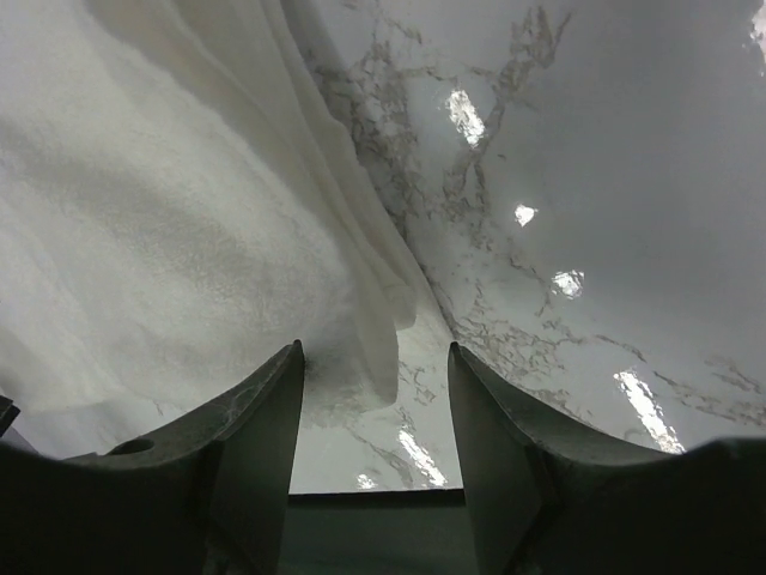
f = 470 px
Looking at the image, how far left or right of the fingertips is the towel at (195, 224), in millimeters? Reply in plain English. The left-right offset of the towel at (195, 224) with respect to the end effector is 65 millimeters to the left.
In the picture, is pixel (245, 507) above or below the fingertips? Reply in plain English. In the picture, pixel (245, 507) is below the fingertips.
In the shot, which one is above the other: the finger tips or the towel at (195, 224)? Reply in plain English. The towel at (195, 224) appears above the finger tips in the shot.
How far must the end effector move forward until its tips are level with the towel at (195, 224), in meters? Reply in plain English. Counting only the direction the gripper points, the towel at (195, 224) is ahead of the jaw tips by 0.047 meters.
